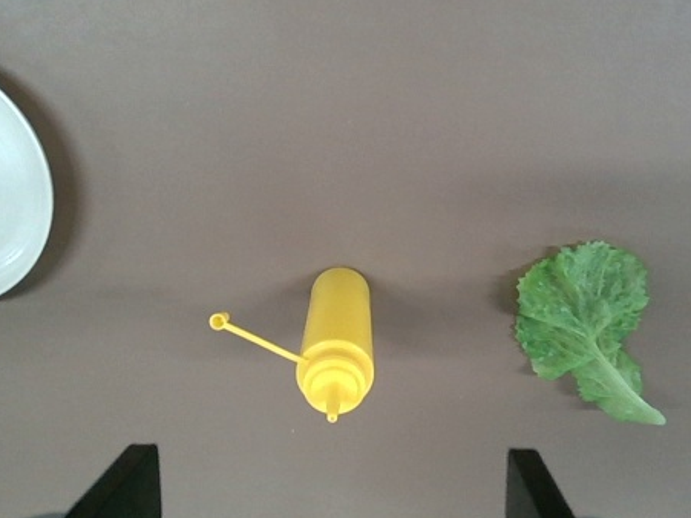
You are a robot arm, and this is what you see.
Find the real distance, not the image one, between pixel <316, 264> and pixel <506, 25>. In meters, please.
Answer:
approximately 0.233 meters
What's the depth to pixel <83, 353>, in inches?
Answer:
approximately 20.3 inches
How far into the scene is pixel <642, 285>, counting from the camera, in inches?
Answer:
approximately 18.4 inches
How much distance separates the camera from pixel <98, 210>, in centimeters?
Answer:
approximately 47.5 centimeters
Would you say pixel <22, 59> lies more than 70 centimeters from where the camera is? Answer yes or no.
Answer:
no
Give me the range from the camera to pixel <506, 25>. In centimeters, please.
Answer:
approximately 42.2 centimeters
